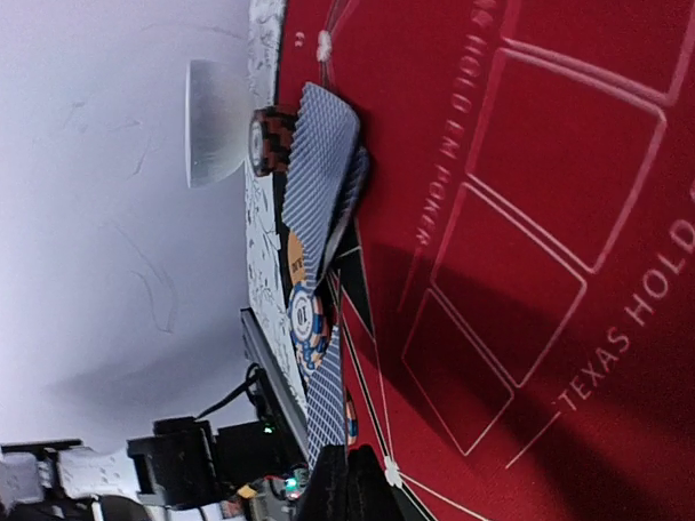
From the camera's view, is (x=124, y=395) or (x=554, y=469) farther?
(x=124, y=395)

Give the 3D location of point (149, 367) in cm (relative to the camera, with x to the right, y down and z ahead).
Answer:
(-29.1, 15.7, 50.8)

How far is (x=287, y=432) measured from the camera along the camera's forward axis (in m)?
0.34

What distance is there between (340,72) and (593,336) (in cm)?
14.9

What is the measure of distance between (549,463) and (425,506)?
0.07 m

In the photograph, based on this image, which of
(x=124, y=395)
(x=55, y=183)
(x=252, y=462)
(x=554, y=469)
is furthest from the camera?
(x=124, y=395)

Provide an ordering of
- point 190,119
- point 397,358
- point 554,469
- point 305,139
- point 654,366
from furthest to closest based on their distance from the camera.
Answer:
point 190,119, point 305,139, point 397,358, point 554,469, point 654,366

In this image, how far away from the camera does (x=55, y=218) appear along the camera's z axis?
15.26 inches

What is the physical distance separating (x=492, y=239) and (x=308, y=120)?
0.392ft

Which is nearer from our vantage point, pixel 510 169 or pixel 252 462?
pixel 510 169

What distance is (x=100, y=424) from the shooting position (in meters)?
0.50

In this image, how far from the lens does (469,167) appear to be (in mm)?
99

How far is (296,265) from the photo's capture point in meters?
0.24

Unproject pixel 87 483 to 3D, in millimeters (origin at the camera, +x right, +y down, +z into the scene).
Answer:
(-293, 253, 321)

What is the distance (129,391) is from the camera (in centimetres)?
50.6

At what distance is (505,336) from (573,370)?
2.2 centimetres

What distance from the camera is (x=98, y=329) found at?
0.46m

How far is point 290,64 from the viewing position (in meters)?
0.23

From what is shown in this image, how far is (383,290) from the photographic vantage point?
151 millimetres

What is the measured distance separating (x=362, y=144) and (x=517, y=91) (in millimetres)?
81

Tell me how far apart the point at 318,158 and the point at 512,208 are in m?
0.11

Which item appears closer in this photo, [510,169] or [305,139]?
[510,169]

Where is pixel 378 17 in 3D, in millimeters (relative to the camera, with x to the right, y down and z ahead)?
(12, -92, 128)
